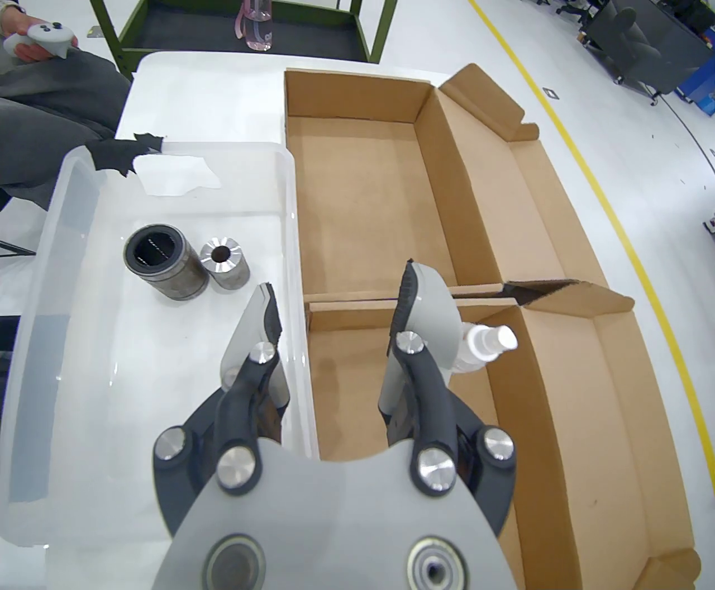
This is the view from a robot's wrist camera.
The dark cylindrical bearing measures 2in across.
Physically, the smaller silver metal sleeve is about 2in in length.
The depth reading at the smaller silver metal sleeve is 10in.
